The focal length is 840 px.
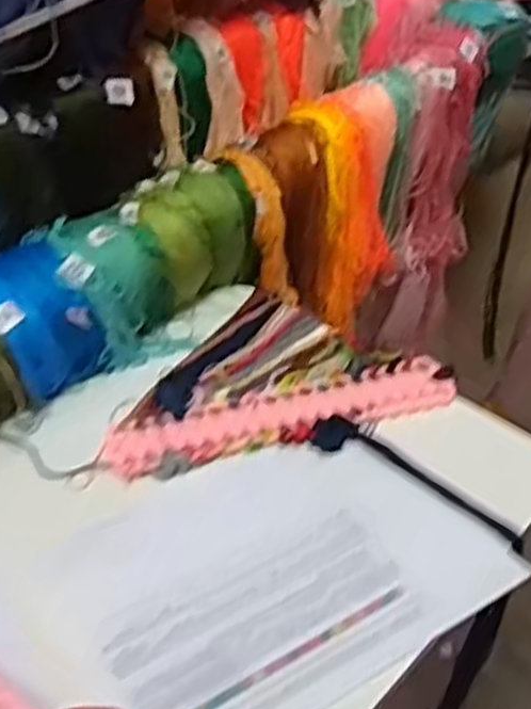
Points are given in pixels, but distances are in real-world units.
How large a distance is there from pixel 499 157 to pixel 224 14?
0.643 metres

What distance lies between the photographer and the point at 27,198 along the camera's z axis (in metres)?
0.824

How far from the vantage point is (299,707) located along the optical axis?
505 millimetres

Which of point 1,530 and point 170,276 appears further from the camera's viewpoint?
point 170,276

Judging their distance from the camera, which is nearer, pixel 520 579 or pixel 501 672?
pixel 520 579

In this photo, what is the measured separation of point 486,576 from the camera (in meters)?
0.573

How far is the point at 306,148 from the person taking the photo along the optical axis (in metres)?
0.828

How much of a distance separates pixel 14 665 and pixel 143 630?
0.274 feet

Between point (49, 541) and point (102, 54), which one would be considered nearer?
point (49, 541)

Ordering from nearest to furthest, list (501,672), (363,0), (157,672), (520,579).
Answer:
1. (157,672)
2. (520,579)
3. (363,0)
4. (501,672)

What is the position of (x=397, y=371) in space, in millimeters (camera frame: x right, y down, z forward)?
(115, 15, 734)

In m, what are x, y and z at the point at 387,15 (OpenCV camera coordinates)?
(0.150, -0.414, 1.064)

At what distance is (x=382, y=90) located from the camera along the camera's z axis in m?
0.897

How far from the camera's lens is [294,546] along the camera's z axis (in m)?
0.600

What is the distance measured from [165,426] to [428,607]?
0.837 feet

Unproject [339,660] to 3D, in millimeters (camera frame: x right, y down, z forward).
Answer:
(48, 197, 527)

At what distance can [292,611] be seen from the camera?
0.559 m

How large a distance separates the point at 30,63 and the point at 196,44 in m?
0.193

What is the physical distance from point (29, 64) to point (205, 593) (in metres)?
0.517

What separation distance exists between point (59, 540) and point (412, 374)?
32.7 centimetres

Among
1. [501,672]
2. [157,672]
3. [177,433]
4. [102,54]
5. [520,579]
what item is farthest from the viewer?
[501,672]

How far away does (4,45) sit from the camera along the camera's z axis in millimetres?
778

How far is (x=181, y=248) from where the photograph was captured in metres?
0.759
